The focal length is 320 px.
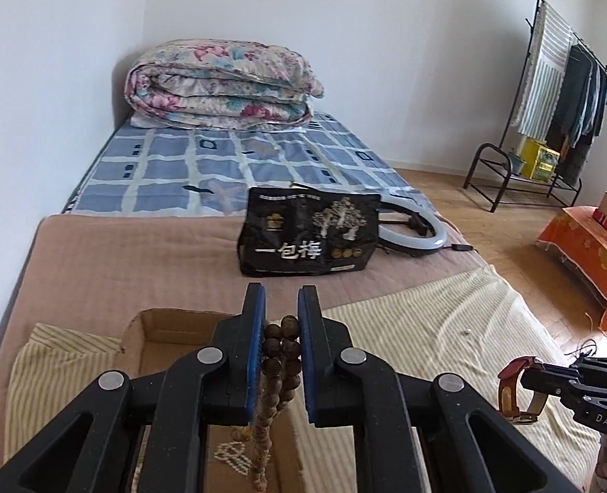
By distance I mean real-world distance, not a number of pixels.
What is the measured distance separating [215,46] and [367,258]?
3.025 ft

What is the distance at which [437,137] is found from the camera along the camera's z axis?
2026 millimetres

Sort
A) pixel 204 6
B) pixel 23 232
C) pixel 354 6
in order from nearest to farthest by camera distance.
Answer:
1. pixel 23 232
2. pixel 204 6
3. pixel 354 6

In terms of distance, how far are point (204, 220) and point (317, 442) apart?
45.7 cm

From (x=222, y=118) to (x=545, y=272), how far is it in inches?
69.70

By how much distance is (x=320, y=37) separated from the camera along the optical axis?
141.1 cm

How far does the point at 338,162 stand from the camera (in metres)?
1.08

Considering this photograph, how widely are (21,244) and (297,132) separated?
1091 mm

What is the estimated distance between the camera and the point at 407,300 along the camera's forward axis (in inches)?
21.56

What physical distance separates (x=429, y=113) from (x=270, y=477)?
7.039 feet

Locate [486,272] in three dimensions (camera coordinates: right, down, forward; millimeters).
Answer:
(430, 70, 665)

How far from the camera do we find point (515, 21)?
5.030ft

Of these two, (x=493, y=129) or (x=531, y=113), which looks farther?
(x=493, y=129)

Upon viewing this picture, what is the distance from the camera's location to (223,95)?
40.82 inches

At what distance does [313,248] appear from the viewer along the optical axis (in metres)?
0.53

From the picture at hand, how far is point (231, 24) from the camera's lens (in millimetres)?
1243

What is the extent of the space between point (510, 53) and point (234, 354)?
8.826ft

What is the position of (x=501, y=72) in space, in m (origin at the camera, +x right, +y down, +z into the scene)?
(1.518, -1.230, 1.791)

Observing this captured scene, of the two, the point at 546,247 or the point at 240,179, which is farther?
the point at 546,247

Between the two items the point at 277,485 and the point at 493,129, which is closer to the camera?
the point at 277,485

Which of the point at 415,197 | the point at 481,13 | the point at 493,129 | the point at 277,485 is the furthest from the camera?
the point at 493,129

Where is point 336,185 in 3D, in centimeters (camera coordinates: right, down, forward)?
(9.7, -17.6, 91.5)

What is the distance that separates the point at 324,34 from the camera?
140.2 cm
